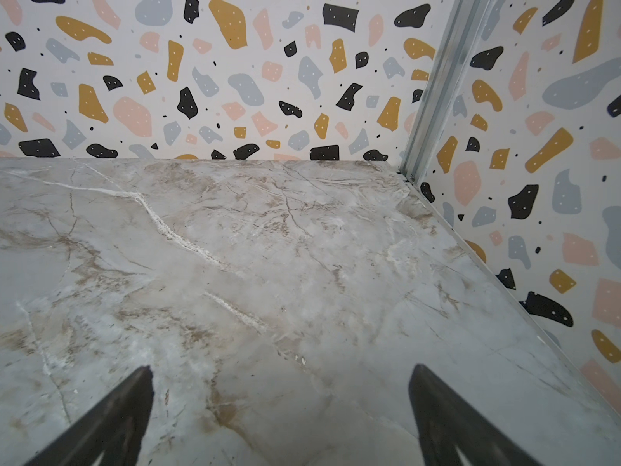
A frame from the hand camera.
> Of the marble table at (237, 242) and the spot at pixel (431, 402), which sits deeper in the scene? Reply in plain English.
As for the marble table at (237, 242) and the spot at pixel (431, 402), the farther away is the marble table at (237, 242).
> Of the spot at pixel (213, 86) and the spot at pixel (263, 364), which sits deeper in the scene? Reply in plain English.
As for the spot at pixel (213, 86) and the spot at pixel (263, 364), the farther away is the spot at pixel (213, 86).
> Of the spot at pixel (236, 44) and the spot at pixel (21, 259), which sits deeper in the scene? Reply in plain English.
As for the spot at pixel (236, 44) and the spot at pixel (21, 259), the farther away is the spot at pixel (236, 44).
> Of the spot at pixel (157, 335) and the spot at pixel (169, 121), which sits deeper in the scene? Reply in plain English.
As for the spot at pixel (157, 335) and the spot at pixel (169, 121), the farther away is the spot at pixel (169, 121).
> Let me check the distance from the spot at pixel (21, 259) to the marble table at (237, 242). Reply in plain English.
The real-world distance between the spot at pixel (21, 259) and the marble table at (237, 242) is approximately 214 mm.
